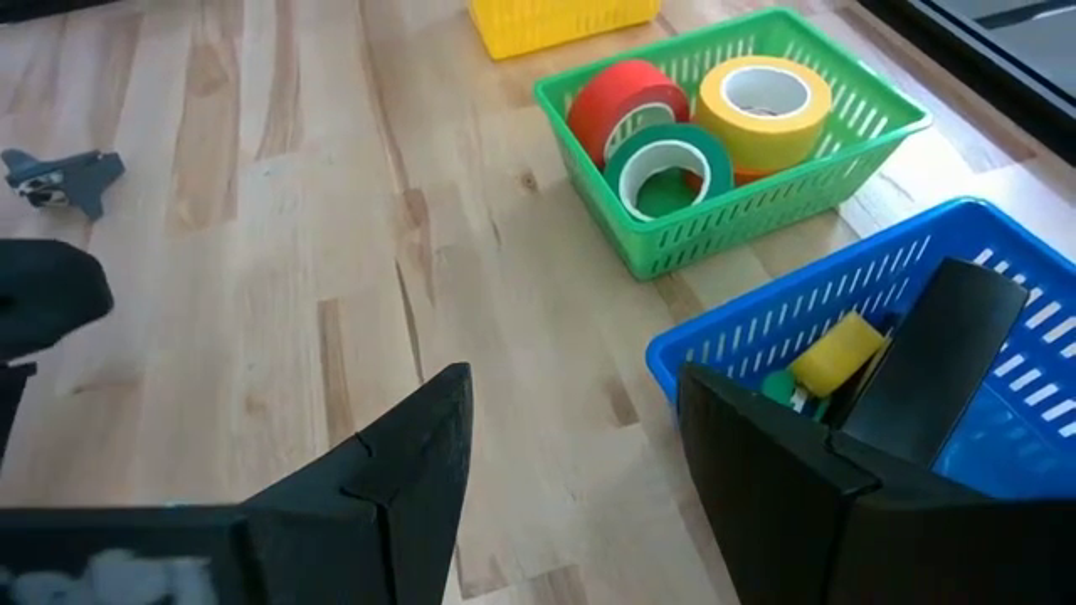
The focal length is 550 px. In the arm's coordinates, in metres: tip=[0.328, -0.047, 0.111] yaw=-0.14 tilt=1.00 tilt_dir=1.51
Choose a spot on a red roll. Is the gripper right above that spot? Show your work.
Red roll: at (629, 89)
Going straight down, the gripper lands at: (604, 537)
Gap right in the image ≈ 0.028 m
Gap up in the image ≈ 0.184 m
Image right, in the arm's axes = (cos(yaw), sin(yaw)) = (cos(-0.14), sin(-0.14)) = (0.990, -0.140)
Image up, in the arm's axes = (-sin(yaw), cos(yaw)) = (0.140, 0.990)
Move = gap right × image right + gap up × image up = 0.028 × (0.990, -0.140) + 0.184 × (0.140, 0.990) = (0.053, 0.178) m
Target = tip + move = (0.328, -0.047) + (0.053, 0.178) = (0.381, 0.131) m
Length of the move = √(0.053² + 0.178²) = 0.186 m
Lined up (within 0.02 m)? 0.186 ≥ 0.02, so no
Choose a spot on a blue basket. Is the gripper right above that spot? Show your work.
Blue basket: at (1006, 456)
Going straight down, the gripper lands at: (604, 537)
Gap right in the image ≈ 0.154 m
Gap up in the image ≈ 0.025 m
Image right, in the arm's axes = (cos(yaw), sin(yaw)) = (cos(-0.14), sin(-0.14)) = (0.990, -0.140)
Image up, in the arm's axes = (-sin(yaw), cos(yaw)) = (0.140, 0.990)
Move = gap right × image right + gap up × image up = 0.154 × (0.990, -0.140) + 0.025 × (0.140, 0.990) = (0.156, 0.003) m
Target = tip + move = (0.328, -0.047) + (0.156, 0.003) = (0.484, -0.044) m
Length of the move = √(0.156² + 0.003²) = 0.156 m
Lined up (within 0.02 m)? 0.156 ≥ 0.02, so no
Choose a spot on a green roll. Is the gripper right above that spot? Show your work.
Green roll: at (666, 148)
Going straight down, the gripper lands at: (604, 537)
Gap right in the image ≈ 0.043 m
Gap up in the image ≈ 0.166 m
Image right, in the arm's axes = (cos(yaw), sin(yaw)) = (cos(-0.14), sin(-0.14)) = (0.990, -0.140)
Image up, in the arm's axes = (-sin(yaw), cos(yaw)) = (0.140, 0.990)
Move = gap right × image right + gap up × image up = 0.043 × (0.990, -0.140) + 0.166 × (0.140, 0.990) = (0.066, 0.158) m
Target = tip + move = (0.328, -0.047) + (0.066, 0.158) = (0.394, 0.111) m
Length of the move = √(0.066² + 0.158²) = 0.171 m
Lined up (within 0.02 m)? 0.171 ≥ 0.02, so no
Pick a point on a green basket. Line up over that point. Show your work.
Green basket: at (876, 116)
Going straight down, the gripper lands at: (604, 537)
Gap right in the image ≈ 0.144 m
Gap up in the image ≈ 0.175 m
Image right, in the arm's axes = (cos(yaw), sin(yaw)) = (cos(-0.14), sin(-0.14)) = (0.990, -0.140)
Image up, in the arm's axes = (-sin(yaw), cos(yaw)) = (0.140, 0.990)
Move = gap right × image right + gap up × image up = 0.144 × (0.990, -0.140) + 0.175 × (0.140, 0.990) = (0.167, 0.153) m
Target = tip + move = (0.328, -0.047) + (0.167, 0.153) = (0.495, 0.106) m
Length of the move = √(0.167² + 0.153²) = 0.226 m
Lined up already (within 0.02 m)? 0.226 ≥ 0.02, so no
